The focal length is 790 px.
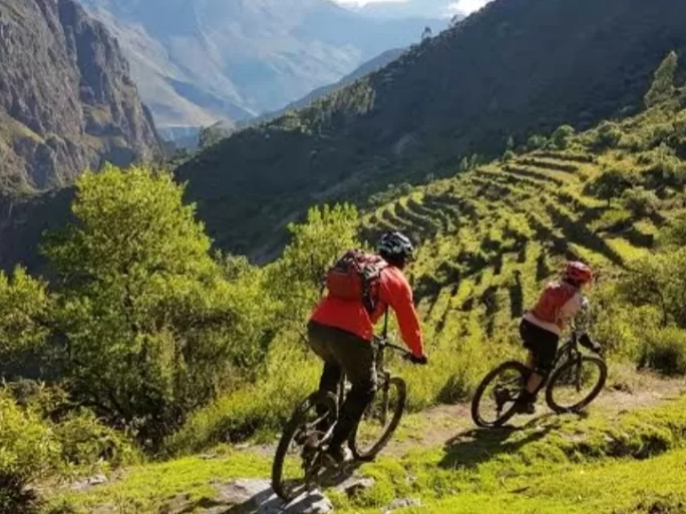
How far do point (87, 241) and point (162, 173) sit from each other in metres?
4.45

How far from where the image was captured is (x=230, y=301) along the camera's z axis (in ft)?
85.3

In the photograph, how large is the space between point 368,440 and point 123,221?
1746 centimetres

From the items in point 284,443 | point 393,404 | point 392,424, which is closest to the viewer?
point 284,443

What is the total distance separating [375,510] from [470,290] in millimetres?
70403

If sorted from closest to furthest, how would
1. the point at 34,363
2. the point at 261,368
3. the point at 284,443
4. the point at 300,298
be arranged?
the point at 284,443
the point at 261,368
the point at 34,363
the point at 300,298

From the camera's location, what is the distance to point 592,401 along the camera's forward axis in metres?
13.3

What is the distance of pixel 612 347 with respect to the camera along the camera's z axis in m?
17.7

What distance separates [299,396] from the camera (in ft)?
40.9

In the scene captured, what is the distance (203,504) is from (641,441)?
641 centimetres

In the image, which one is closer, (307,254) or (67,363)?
(67,363)

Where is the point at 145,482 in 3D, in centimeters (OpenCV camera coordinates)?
(-248, 284, 987)

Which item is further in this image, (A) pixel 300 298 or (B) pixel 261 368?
(A) pixel 300 298

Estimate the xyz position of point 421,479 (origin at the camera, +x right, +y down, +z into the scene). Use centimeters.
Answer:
(99, 281, 1001)

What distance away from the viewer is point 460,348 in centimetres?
1651

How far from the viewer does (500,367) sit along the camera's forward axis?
12.1 m

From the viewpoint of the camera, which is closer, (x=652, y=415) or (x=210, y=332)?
(x=652, y=415)

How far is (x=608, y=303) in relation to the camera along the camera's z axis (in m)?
31.8

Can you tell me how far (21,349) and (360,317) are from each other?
67.3 feet

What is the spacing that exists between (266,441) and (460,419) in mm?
3168

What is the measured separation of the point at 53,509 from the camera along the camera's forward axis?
9110mm

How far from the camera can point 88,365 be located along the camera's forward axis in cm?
2414

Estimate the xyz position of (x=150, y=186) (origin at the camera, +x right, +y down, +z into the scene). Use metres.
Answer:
(-6.66, -2.43, 27.24)
